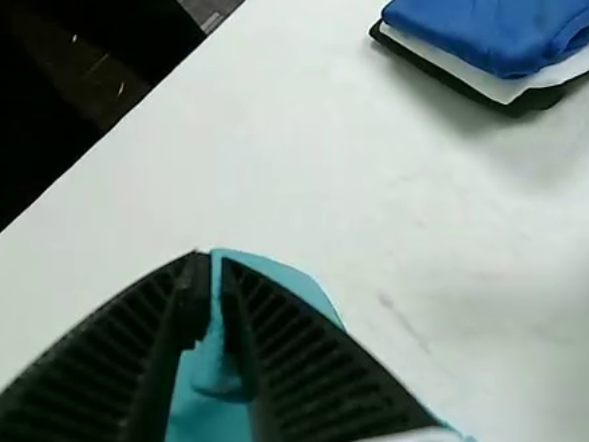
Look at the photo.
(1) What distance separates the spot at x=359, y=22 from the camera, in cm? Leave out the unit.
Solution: 49.7
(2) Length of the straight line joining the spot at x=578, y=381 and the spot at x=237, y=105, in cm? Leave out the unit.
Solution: 31.3
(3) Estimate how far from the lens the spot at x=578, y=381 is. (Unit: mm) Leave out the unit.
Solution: 346
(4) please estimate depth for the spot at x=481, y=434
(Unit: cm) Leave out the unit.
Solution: 35.1
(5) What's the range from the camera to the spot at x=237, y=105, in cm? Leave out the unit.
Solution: 50.2
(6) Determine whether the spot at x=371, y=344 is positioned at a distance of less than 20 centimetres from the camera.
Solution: no
